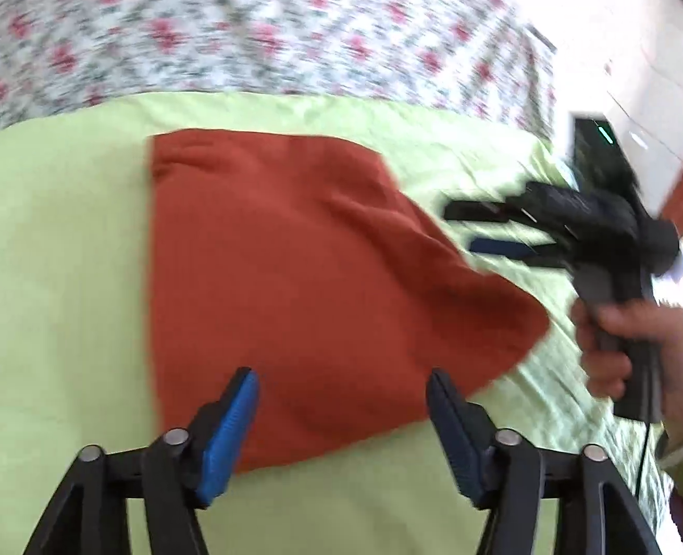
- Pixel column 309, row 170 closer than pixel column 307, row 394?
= Nope.
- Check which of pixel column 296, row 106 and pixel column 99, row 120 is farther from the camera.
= pixel column 296, row 106
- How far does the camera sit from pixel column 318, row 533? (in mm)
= 130
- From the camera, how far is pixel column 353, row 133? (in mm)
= 396
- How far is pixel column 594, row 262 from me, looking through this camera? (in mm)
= 146
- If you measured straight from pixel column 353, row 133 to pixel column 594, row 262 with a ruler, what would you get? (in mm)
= 336
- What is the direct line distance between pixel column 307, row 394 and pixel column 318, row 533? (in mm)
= 82
